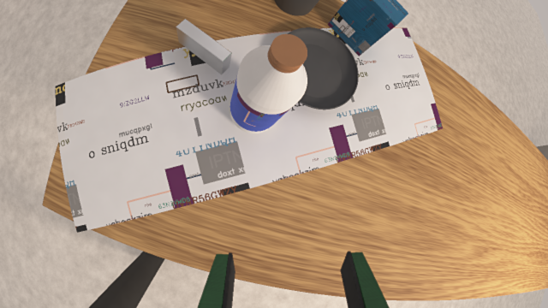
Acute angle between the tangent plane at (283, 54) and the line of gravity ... 90°
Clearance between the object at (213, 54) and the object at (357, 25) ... 19.3 cm
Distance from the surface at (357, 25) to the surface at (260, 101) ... 25.0 cm
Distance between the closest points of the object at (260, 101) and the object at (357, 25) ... 17.4 cm
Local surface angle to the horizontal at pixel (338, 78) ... 3°
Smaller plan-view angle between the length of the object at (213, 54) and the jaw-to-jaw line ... 37°
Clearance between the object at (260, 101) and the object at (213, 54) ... 3.5 cm
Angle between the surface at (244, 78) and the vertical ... 31°
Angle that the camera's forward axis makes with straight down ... 15°
